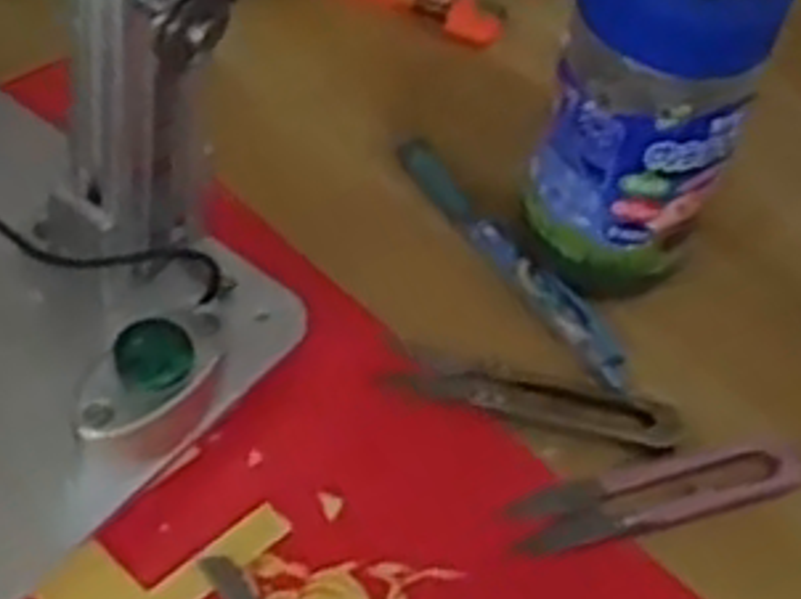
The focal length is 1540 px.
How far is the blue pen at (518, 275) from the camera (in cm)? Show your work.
Edges: (405, 141), (629, 385)
Physical span parallel to the image plane ≈ 11.8 cm
Span in the image = √((629 - 405)² + (385 - 141)²) = 331 px
Distance = focal length · physical span / span in the image = 1540 · 11.8 / 331 = 54.9 cm
